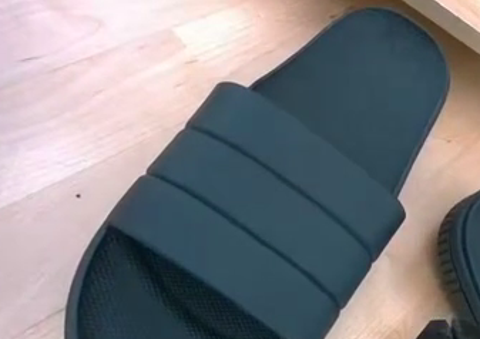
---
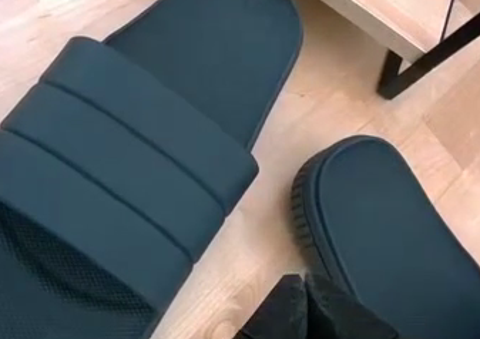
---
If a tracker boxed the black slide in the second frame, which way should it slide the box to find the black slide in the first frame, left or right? right
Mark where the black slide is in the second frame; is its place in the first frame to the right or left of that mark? right
